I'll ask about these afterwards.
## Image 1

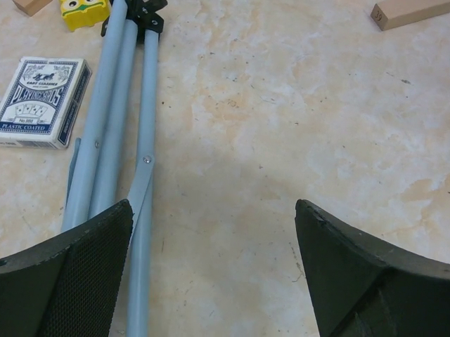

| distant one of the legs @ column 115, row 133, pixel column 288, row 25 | pixel column 288, row 25 |
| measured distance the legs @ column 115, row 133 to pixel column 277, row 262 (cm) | 15.3 |
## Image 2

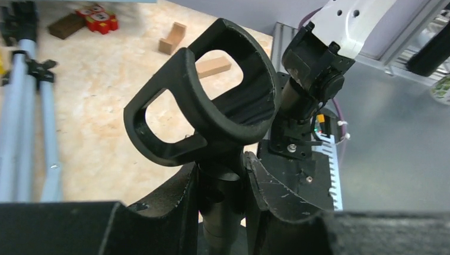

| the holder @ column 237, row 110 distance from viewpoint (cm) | 10.6 |
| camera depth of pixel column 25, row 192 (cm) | 24.3 |
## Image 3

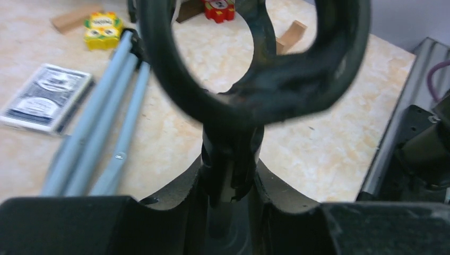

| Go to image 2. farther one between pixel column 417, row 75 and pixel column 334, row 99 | pixel column 417, row 75 |
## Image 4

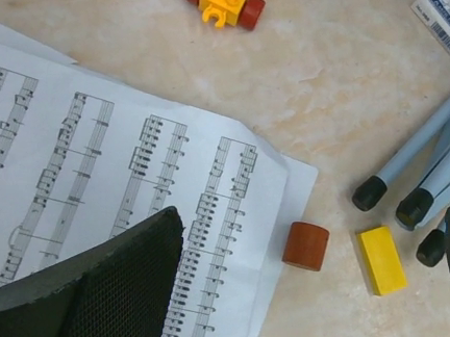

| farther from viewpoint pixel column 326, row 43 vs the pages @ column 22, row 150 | pixel column 326, row 43 |
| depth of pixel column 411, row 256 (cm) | 34.7 |
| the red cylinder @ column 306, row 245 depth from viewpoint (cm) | 31.3 |
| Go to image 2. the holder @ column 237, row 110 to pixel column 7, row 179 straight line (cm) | 24.4 |
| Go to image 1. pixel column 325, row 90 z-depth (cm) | 27.9 |
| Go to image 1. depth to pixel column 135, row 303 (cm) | 18.2 |
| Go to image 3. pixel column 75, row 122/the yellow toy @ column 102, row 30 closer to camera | pixel column 75, row 122 |
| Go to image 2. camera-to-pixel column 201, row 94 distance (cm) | 7.9 |
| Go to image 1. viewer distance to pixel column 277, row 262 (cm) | 21.9 |
